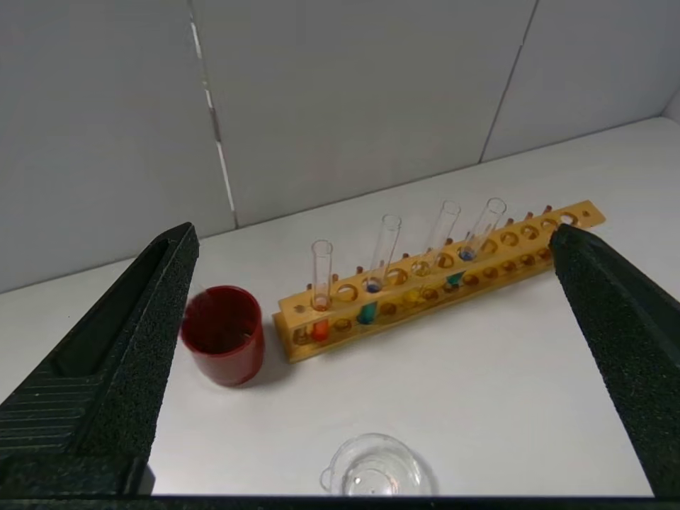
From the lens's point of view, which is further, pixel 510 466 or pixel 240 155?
pixel 240 155

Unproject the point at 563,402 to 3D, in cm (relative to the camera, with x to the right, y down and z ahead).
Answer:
(24.5, 16.2, 50.0)

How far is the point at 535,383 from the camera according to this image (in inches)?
20.23

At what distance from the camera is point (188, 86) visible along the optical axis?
1.487 ft

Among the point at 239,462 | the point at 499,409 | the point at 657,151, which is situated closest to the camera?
the point at 239,462

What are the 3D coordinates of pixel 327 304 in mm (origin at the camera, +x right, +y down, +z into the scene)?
(-12, 49, 462)

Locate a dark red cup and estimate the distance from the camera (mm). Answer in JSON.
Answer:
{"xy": [222, 333], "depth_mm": 519}

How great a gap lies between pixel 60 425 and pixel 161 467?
1.466 ft

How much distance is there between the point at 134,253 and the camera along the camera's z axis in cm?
60.9

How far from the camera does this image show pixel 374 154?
2.065ft

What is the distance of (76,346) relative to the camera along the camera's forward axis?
0.266 feet

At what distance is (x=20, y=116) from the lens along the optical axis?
415 mm

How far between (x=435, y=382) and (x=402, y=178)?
12.46 inches

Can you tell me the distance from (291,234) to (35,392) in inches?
22.52

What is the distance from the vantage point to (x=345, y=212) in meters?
0.669

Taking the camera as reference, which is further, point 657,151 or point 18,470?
point 657,151

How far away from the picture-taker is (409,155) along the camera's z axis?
2.170 ft

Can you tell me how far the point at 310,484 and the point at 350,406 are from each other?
0.288 ft
